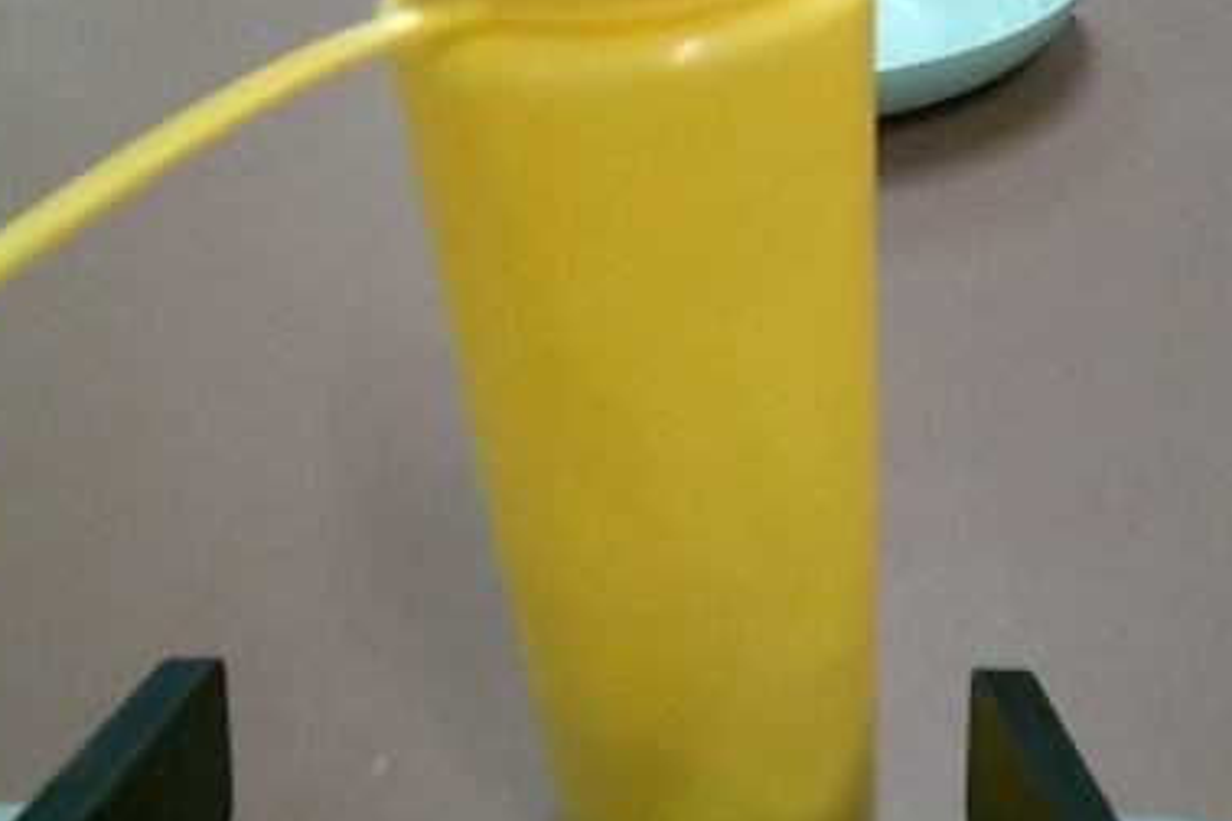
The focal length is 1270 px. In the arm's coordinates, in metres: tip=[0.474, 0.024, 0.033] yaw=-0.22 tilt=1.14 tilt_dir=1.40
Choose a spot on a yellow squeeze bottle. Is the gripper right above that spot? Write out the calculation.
Yellow squeeze bottle: at (643, 131)
Where the gripper would land: (609, 692)
Error right in the picture ≈ 0.014 m
Error up in the picture ≈ -0.004 m
Picture right, in the arm's axes = (cos(yaw), sin(yaw)) = (cos(-0.22), sin(-0.22)) = (0.976, -0.218)
Picture up, in the arm's axes = (-sin(yaw), cos(yaw)) = (0.218, 0.976)
Move = error right * picture right + error up * picture up = 0.014 * (0.976, -0.218) + (-0.004) * (0.218, 0.976) = (0.013, -0.007) m
New position = tip + move = (0.474, 0.024) + (0.013, -0.007) = (0.487, 0.017) m
Length of the move = sqrt(0.013^2 + (-0.007)^2) = 0.015 m
Lined up (within 0.02 m)? 0.015 < 0.02, so yes
